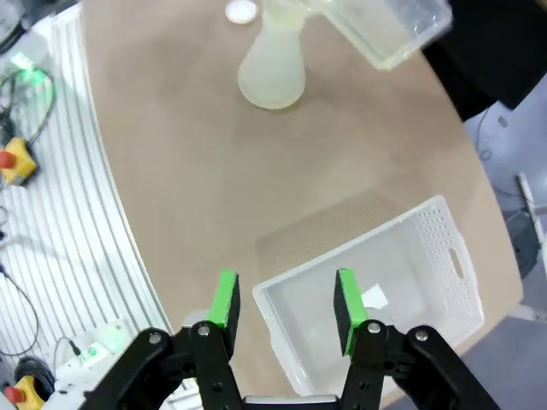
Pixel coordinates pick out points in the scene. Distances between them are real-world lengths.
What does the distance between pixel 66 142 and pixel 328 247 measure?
56.7 centimetres

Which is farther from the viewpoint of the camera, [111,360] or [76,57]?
[76,57]

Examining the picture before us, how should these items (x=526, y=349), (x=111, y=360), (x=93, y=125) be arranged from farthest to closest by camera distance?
1. (x=526, y=349)
2. (x=93, y=125)
3. (x=111, y=360)

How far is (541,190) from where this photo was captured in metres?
1.61

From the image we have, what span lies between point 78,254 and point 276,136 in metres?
0.45

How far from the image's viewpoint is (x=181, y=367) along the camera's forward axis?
0.10 m

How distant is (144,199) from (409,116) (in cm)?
45.1

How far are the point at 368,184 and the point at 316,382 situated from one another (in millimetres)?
308

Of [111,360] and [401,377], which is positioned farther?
[111,360]

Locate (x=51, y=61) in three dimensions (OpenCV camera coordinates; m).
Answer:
(-0.549, -0.369, 0.550)

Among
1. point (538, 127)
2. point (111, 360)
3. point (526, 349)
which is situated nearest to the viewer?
point (111, 360)

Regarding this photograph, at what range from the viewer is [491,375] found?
3.705 feet

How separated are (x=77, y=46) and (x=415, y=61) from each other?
762 millimetres

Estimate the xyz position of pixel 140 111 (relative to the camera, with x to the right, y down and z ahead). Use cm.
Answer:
(-20.9, -15.5, 43.2)

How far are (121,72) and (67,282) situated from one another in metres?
0.42

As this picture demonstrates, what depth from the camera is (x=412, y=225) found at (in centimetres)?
45.7

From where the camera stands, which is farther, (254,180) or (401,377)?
(254,180)

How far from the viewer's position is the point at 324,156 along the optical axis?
17.92 inches

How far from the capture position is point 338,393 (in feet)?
1.31

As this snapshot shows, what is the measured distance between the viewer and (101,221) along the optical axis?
535 millimetres

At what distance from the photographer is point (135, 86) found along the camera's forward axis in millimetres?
435

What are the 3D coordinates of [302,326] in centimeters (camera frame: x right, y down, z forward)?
(3.9, 16.3, 41.7)

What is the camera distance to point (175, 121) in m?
0.44
